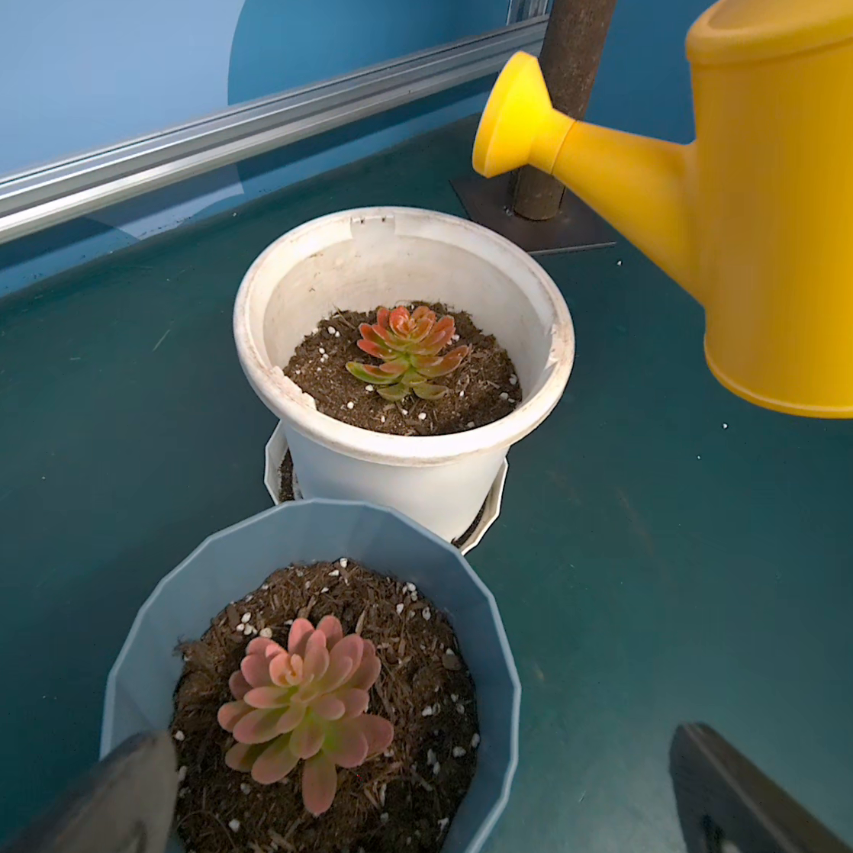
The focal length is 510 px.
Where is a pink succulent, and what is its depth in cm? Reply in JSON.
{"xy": [304, 701], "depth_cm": 18.7}
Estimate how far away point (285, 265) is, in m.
0.27
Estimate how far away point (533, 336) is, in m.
0.28
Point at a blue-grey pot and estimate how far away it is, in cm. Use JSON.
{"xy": [208, 574], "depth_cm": 20.1}
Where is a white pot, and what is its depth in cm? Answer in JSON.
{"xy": [398, 472], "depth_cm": 22.0}
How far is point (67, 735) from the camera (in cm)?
26.2
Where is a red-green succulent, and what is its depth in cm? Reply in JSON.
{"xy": [407, 353], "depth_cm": 27.3}
